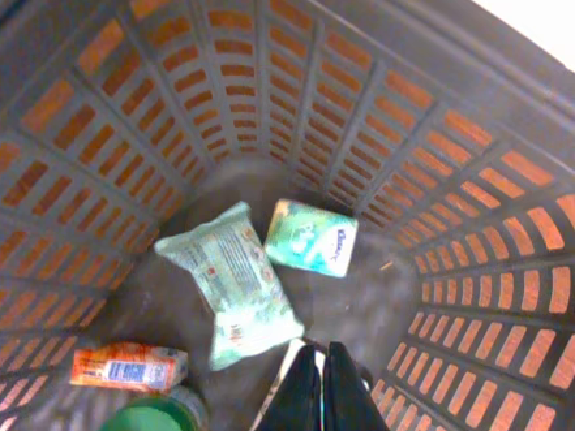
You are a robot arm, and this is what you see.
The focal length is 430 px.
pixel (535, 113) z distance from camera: 165 mm.
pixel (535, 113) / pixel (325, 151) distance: 170 mm.
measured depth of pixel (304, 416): 66 mm.
